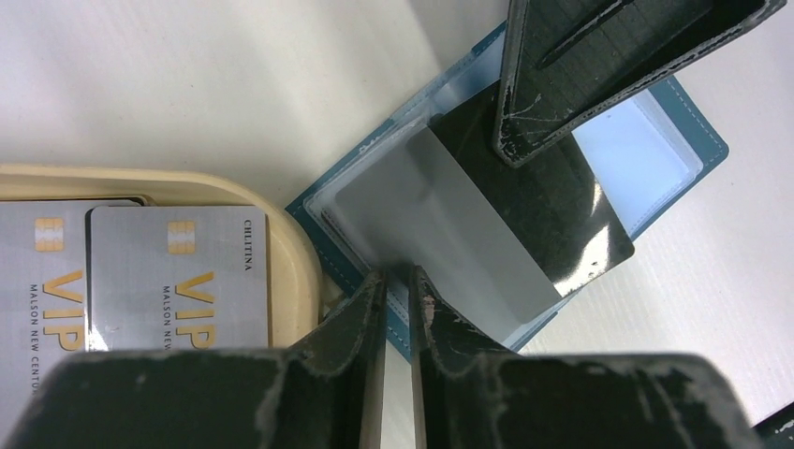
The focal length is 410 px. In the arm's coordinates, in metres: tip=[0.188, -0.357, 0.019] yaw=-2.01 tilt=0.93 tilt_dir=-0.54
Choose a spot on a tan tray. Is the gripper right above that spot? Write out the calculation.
Tan tray: pixel (28, 181)
Spot straight below the gripper: (395, 275)
Error right in the picture ≈ -0.113 m
Error up in the picture ≈ 0.031 m
Picture right, in the arm's axes = (cos(yaw), sin(yaw)) = (cos(-2.01), sin(-2.01)) = (-0.425, -0.905)
Picture up, in the arm's axes = (-sin(yaw), cos(yaw)) = (0.905, -0.425)
Move = error right × picture right + error up × picture up = -0.113 × (-0.425, -0.905) + 0.031 × (0.905, -0.425) = (0.076, 0.089) m
New position = tip + move = (0.188, -0.357) + (0.076, 0.089) = (0.264, -0.268) m
Distance to move = √(0.076² + 0.089²) = 0.117 m
Lined up (within 0.02 m)? 0.117 ≥ 0.02, so no
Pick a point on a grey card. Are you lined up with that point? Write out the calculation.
Grey card: pixel (177, 275)
Spot straight below the gripper: (395, 275)
Error right in the picture ≈ -0.074 m
Error up in the picture ≈ 0.003 m
Picture right, in the arm's axes = (cos(yaw), sin(yaw)) = (cos(-2.01), sin(-2.01)) = (-0.425, -0.905)
Picture up, in the arm's axes = (-sin(yaw), cos(yaw)) = (0.905, -0.425)
Move = error right × picture right + error up × picture up = -0.074 × (-0.425, -0.905) + 0.003 × (0.905, -0.425) = (0.034, 0.066) m
New position = tip + move = (0.188, -0.357) + (0.034, 0.066) = (0.222, -0.291) m
Distance to move = √(0.034² + 0.066²) = 0.074 m
Lined up (within 0.02 m)? 0.074 ≥ 0.02, so no
